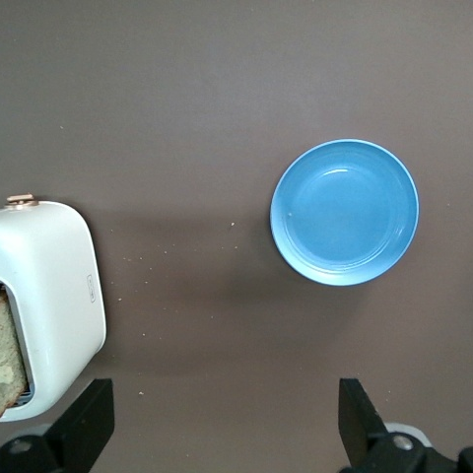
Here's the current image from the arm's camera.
[request] Where would the toaster be in the camera's coordinate system (x right, y down, z forward)? Give x, y, z in inches.
[reply] (-8.9, 0.3, 15.1)
